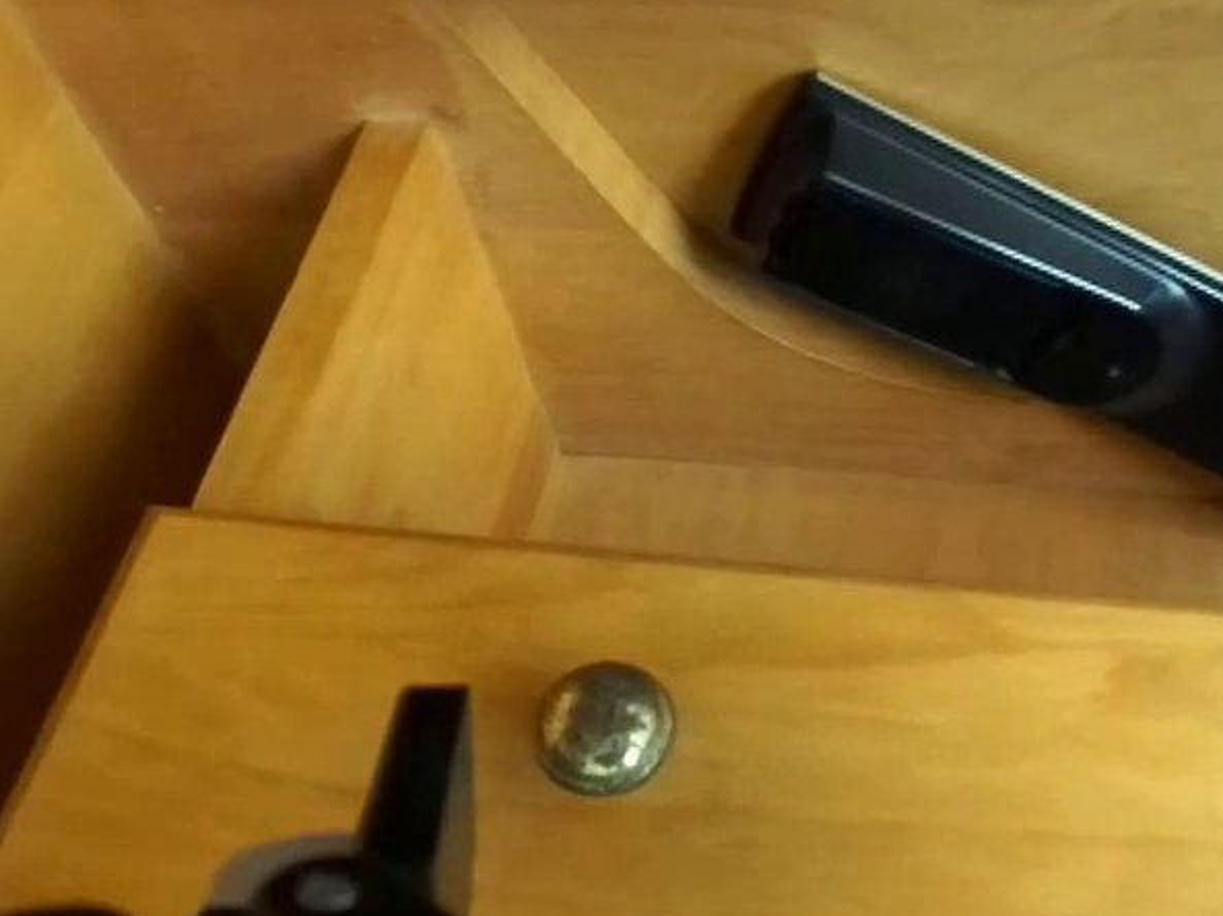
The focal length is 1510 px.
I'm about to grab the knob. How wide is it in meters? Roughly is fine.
around 0.02 m
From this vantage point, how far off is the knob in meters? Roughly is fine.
around 0.22 m
